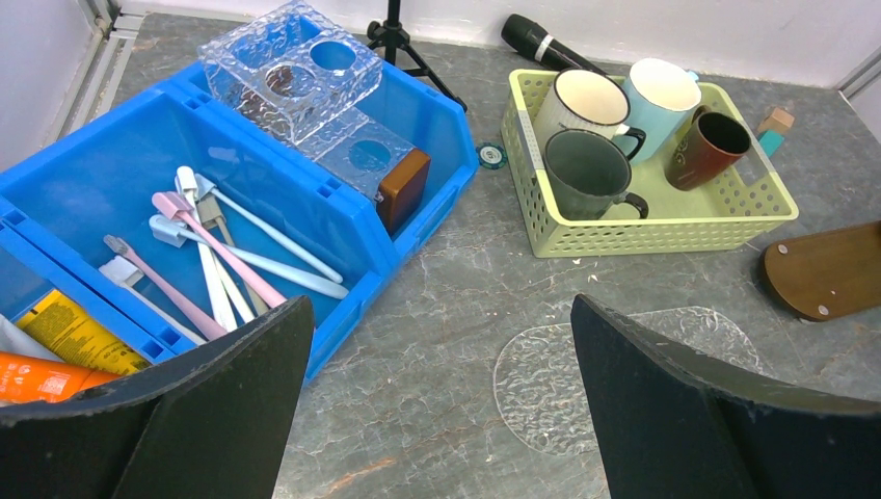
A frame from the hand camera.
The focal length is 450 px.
The axial distance from the jaws to the small brown box located at (402, 186) is 21.8 centimetres.
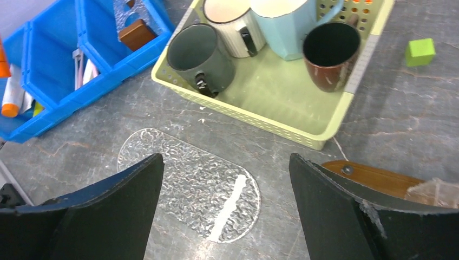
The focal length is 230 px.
The axial distance from the jaws to the tray located at (273, 98) is 19.8 centimetres.
